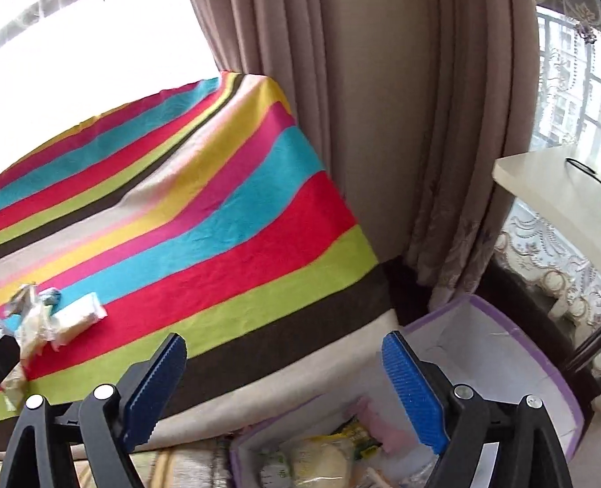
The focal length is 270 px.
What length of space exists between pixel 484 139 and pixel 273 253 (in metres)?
0.548

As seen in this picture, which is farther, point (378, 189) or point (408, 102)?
point (378, 189)

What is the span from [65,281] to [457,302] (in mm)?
509

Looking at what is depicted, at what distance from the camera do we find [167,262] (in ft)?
0.961

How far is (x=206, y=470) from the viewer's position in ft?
0.459

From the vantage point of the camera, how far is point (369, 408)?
0.280 meters

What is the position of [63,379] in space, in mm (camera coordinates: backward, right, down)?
(-172, -238, 133)

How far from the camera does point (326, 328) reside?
0.224 m

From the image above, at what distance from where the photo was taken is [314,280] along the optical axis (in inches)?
10.42

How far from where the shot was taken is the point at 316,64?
1.396 feet

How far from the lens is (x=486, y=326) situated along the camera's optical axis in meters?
0.260

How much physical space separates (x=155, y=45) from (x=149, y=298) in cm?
57.1

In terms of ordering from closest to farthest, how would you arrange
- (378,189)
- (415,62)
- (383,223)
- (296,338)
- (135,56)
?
(296,338) → (135,56) → (415,62) → (378,189) → (383,223)

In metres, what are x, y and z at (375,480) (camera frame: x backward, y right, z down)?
(-0.187, 0.079, 0.230)

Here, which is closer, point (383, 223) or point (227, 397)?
point (227, 397)

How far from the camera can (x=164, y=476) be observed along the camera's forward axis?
12.0 centimetres

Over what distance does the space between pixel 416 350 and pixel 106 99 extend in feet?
2.534
